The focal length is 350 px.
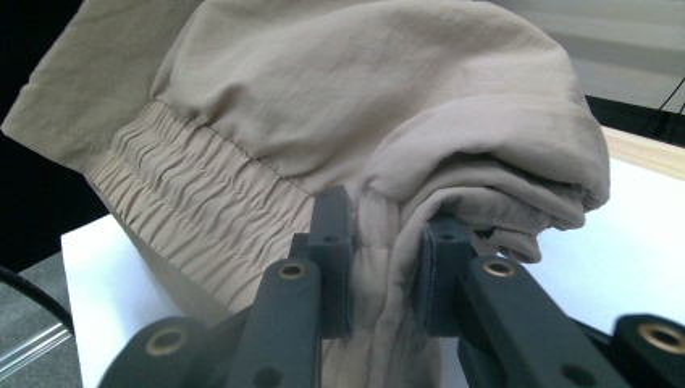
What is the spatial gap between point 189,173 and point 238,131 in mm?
37

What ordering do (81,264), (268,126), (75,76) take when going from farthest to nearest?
(81,264) → (75,76) → (268,126)

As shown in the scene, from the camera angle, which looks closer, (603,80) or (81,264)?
(81,264)

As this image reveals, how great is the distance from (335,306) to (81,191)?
134.8 centimetres

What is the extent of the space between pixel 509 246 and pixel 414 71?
3.12 inches

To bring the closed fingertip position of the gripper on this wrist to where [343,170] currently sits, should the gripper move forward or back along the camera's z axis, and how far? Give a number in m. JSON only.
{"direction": "forward", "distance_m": 0.049}

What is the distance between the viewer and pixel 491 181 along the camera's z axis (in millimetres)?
88

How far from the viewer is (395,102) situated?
0.475 ft

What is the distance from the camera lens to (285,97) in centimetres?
16.6

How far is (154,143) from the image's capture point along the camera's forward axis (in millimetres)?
216

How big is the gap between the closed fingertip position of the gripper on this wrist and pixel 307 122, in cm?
6.8

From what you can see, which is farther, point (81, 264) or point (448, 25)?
point (81, 264)

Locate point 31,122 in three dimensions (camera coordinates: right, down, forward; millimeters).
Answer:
(-203, -48, 228)

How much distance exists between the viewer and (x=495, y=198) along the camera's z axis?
0.09 metres

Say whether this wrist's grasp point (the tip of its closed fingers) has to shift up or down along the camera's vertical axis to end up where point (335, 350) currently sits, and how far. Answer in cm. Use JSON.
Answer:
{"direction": "down", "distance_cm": 3.1}

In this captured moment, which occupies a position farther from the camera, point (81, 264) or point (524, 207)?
point (81, 264)

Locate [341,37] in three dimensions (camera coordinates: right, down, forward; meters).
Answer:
(0.000, -0.070, 0.156)

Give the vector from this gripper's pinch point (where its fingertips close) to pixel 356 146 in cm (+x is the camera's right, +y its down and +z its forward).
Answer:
(-0.2, -3.0, 4.5)

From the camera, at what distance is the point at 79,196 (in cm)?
113.8

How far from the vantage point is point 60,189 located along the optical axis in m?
1.09

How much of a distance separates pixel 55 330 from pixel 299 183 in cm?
138.7

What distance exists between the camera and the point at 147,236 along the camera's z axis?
0.18 m

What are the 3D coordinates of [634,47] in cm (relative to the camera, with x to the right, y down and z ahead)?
(94.5, -47.5, 112.2)

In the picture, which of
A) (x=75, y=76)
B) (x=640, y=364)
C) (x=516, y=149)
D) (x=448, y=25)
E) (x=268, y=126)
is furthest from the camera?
(x=75, y=76)

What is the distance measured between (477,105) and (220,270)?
0.415 ft

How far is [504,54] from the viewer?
4.92 inches

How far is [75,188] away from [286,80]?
125.7 cm
